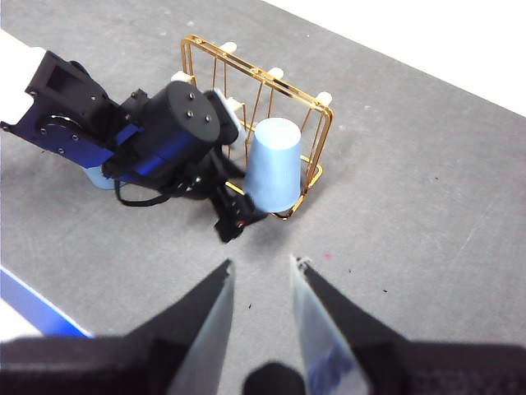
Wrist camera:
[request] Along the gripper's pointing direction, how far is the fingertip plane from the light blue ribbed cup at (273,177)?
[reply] Roughly 31.9cm
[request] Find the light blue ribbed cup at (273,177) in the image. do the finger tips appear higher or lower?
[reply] Lower
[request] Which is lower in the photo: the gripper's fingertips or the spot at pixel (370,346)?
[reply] The spot at pixel (370,346)
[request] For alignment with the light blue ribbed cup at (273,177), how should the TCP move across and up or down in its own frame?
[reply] Right 0.5cm / down 7.1cm
